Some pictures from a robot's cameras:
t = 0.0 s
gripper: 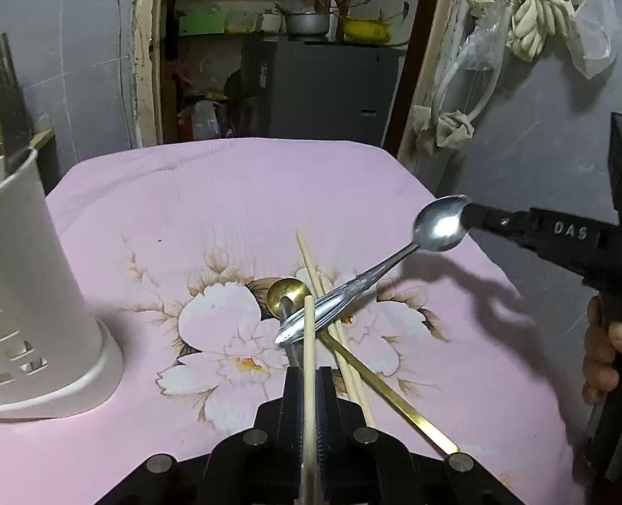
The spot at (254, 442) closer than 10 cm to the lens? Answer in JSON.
{"estimate": true}
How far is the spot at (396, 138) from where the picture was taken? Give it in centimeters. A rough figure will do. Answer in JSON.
{"estimate_cm": 90}
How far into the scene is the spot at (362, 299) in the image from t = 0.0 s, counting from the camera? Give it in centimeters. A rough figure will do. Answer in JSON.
{"estimate_cm": 22}
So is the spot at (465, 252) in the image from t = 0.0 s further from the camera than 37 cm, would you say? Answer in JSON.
{"estimate": false}
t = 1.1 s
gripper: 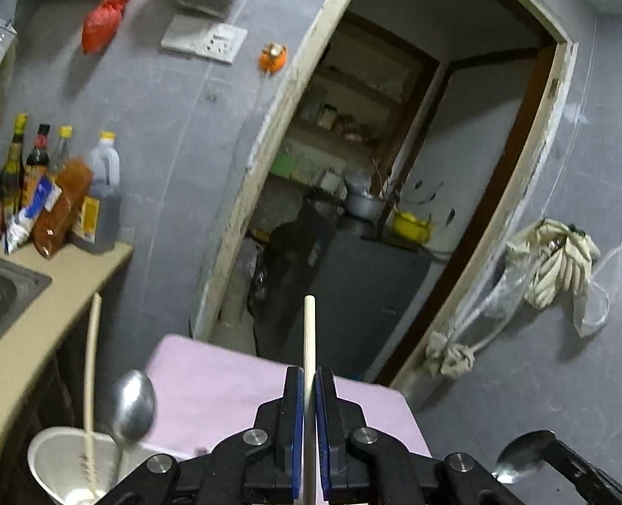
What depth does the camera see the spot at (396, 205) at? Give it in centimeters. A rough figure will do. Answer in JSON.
{"estimate_cm": 184}
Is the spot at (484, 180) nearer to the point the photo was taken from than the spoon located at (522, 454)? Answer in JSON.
{"estimate": false}
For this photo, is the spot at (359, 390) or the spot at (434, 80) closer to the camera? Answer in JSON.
{"estimate": "spot at (359, 390)"}
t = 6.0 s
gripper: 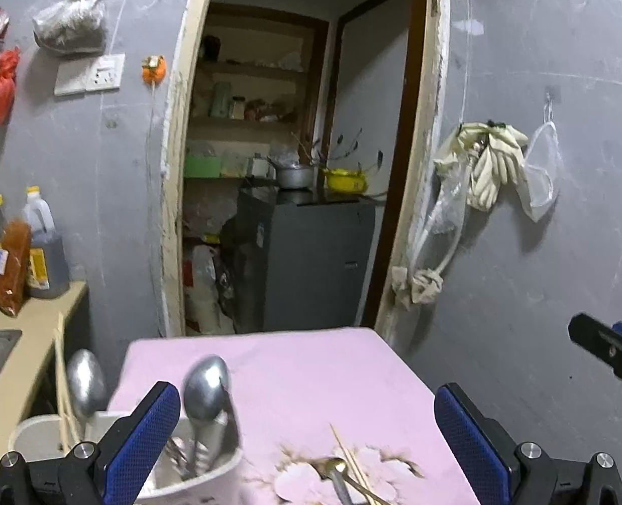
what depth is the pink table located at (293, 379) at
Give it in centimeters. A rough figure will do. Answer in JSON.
{"estimate_cm": 43}
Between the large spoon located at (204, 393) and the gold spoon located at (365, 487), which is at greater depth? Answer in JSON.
{"estimate": "gold spoon"}
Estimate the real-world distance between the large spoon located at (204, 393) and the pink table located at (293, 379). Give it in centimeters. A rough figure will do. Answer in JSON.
{"estimate_cm": 25}
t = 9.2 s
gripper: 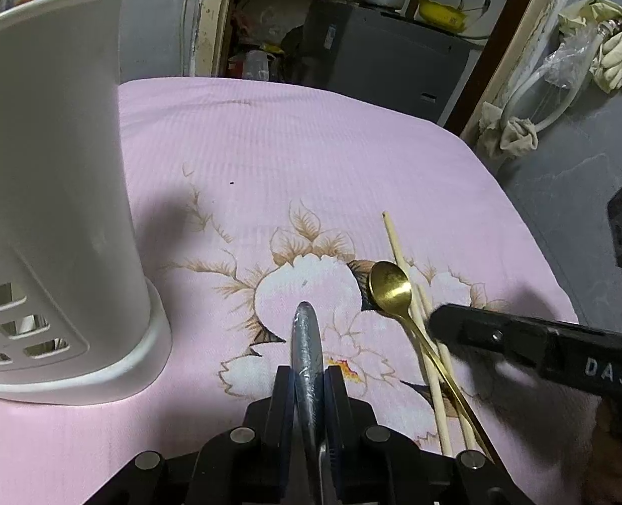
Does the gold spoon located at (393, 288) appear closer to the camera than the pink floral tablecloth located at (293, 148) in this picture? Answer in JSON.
{"estimate": true}
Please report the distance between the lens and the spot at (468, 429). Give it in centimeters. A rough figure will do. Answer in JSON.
{"estimate_cm": 12}
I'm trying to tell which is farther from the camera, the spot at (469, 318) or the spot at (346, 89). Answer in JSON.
{"estimate": "spot at (346, 89)"}
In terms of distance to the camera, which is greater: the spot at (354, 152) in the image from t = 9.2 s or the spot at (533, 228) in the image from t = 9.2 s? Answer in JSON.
{"estimate": "spot at (533, 228) in the image from t = 9.2 s"}
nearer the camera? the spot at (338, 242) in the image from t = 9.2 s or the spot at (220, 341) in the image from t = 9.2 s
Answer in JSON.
{"estimate": "spot at (220, 341) in the image from t = 9.2 s"}
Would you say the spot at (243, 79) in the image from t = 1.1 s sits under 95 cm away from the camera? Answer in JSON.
{"estimate": true}
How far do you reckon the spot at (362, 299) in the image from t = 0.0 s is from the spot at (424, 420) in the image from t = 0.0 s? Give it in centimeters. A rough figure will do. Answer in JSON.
{"estimate_cm": 10}
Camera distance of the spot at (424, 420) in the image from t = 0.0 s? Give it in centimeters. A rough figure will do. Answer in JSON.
{"estimate_cm": 14}
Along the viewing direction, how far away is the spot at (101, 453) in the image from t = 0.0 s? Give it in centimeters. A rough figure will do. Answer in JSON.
{"estimate_cm": 11}
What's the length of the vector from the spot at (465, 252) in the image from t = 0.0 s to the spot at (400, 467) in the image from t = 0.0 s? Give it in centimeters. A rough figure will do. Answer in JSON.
{"estimate_cm": 27}
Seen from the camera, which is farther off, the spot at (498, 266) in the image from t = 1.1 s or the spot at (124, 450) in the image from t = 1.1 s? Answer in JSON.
{"estimate": "spot at (498, 266) in the image from t = 1.1 s"}
